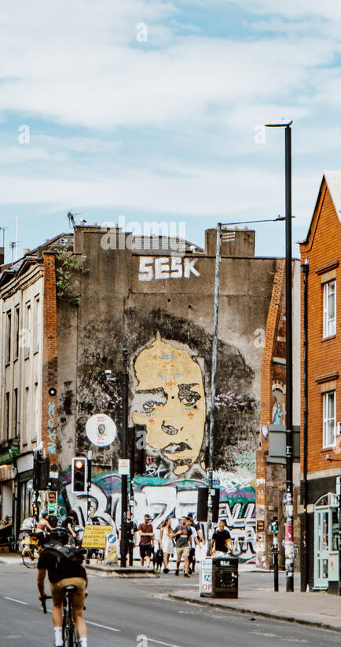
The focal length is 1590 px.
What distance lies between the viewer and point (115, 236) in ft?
202

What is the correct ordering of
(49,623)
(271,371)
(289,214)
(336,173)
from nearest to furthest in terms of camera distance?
1. (49,623)
2. (289,214)
3. (336,173)
4. (271,371)

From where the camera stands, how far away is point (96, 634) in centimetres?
2440

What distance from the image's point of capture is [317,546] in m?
42.3

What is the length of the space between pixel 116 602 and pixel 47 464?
20.2 metres

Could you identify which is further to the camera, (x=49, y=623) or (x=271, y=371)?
(x=271, y=371)

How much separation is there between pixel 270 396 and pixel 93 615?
94.9 ft

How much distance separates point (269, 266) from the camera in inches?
2445

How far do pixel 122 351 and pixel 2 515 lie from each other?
12105mm

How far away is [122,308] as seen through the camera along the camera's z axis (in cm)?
6115

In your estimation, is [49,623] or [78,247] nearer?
[49,623]

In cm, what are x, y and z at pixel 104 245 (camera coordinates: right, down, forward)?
(-254, -302, 6140)

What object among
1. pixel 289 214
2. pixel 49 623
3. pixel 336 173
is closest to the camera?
pixel 49 623

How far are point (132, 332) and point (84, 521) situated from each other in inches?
297

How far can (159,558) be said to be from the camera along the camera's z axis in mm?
45925

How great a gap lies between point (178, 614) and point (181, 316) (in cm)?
3104

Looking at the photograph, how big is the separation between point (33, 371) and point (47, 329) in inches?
107

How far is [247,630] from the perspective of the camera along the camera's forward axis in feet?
89.6

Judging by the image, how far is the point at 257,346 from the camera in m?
61.1

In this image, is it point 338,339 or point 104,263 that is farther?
point 104,263

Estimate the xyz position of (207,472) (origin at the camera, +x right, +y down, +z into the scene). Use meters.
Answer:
(1.29, 5.17, 55.16)

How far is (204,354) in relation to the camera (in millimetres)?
60631

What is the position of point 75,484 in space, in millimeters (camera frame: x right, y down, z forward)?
(-2567, 4328, 42744)
